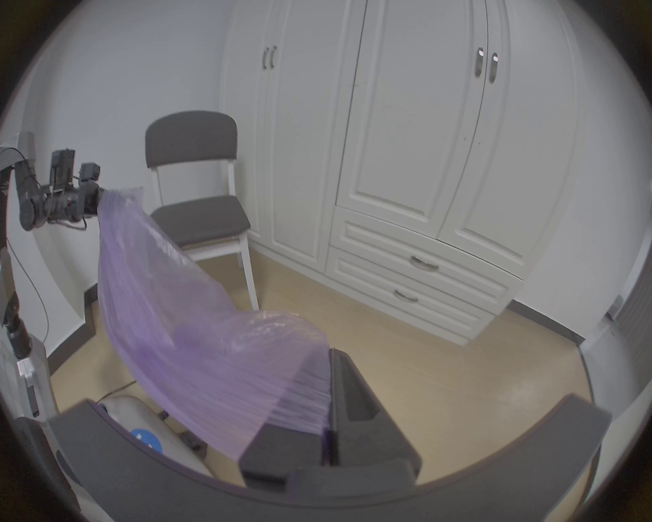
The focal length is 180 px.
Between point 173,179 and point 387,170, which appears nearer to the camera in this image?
point 387,170

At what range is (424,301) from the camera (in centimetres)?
68.3

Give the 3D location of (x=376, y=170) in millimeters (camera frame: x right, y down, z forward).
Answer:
(172, -308, 545)

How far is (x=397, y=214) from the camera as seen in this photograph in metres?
0.583

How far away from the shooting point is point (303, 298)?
33.84 inches

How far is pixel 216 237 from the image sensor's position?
439mm

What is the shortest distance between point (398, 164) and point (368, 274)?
0.456m

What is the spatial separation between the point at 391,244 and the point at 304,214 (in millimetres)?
401

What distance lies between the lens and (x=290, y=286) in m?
0.913

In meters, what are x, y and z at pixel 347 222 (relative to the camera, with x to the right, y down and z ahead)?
(0.087, -0.156, 0.693)

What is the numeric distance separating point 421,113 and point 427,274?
1.809 ft

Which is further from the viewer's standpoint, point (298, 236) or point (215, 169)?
point (215, 169)

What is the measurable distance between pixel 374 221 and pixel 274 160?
0.519 metres

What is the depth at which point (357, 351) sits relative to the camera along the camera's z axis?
2.165ft

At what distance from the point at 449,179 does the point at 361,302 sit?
26.04 inches

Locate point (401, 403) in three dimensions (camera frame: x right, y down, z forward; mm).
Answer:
(270, 504, 493)

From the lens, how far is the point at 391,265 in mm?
685

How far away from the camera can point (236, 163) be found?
32.53 inches

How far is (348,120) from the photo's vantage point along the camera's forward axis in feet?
1.640

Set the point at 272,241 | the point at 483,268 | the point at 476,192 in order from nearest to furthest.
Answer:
1. the point at 476,192
2. the point at 483,268
3. the point at 272,241

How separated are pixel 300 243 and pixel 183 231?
54.5 cm

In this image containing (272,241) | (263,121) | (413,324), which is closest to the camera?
(263,121)

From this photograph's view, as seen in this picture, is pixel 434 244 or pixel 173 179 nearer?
pixel 434 244
